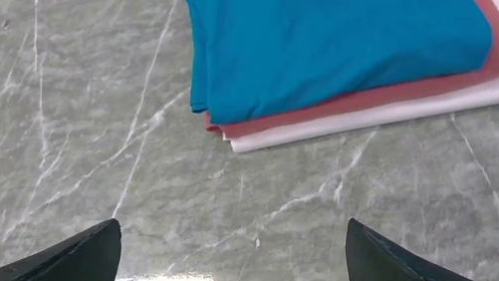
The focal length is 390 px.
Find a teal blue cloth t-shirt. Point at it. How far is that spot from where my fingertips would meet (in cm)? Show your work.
Where the fingertips would meet: pixel (230, 231), depth ≈ 14.9 cm
Teal blue cloth t-shirt: pixel (300, 25), depth ≈ 36.8 cm
Forward = object depth - fingertip depth = 36.8 - 14.9 = 21.9 cm
Right of the fingertips ≈ 5.8 cm
Down from the fingertips ≈ -16.6 cm
Distance = √(forward² + right² + down²) = √(21.9² + 5.8² + (-16.6)²) = 28.1 cm
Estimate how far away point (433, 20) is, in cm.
33.8
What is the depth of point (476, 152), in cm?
37.1
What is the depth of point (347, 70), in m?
0.341
